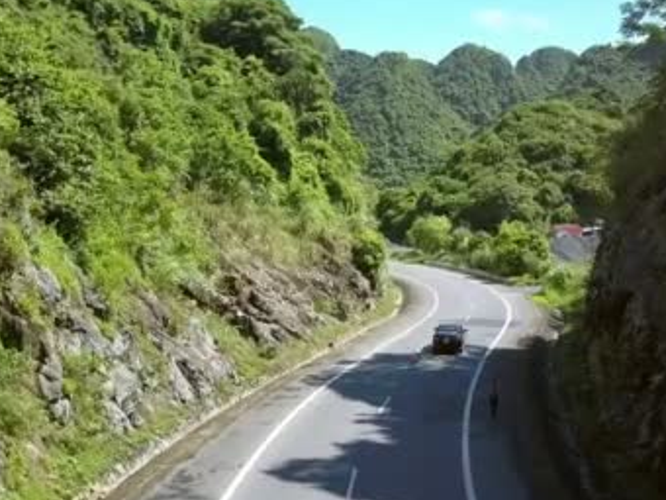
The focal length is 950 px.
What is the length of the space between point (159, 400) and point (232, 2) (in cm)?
3673

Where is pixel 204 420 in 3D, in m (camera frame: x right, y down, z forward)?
(-3.34, 4.43, 24.80)

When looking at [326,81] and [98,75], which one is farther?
[326,81]

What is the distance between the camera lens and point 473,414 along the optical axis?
27.6m

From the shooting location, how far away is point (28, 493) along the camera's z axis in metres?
15.6

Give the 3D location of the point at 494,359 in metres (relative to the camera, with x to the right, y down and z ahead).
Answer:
(6.34, 4.30, 37.63)

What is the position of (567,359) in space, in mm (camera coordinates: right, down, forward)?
(7995, 3745, 32803)

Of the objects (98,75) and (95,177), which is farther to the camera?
(98,75)

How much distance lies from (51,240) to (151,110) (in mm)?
12809

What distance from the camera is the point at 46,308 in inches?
759

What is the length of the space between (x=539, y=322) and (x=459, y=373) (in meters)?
15.5

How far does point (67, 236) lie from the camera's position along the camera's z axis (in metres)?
22.6

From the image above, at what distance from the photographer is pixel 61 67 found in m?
27.1

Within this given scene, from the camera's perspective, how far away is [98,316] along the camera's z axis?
22059 millimetres

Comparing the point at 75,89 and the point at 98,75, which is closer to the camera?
the point at 75,89

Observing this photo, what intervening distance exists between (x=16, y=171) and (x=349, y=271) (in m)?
26.9

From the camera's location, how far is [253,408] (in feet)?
88.1

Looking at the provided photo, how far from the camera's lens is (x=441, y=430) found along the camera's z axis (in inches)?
1005

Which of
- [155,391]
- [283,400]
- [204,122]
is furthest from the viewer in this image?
[204,122]

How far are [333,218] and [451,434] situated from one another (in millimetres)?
23887

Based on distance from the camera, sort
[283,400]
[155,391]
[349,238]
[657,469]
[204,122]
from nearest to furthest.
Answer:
[657,469]
[155,391]
[283,400]
[204,122]
[349,238]

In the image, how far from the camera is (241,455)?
21876 millimetres

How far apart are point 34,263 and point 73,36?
1713 centimetres
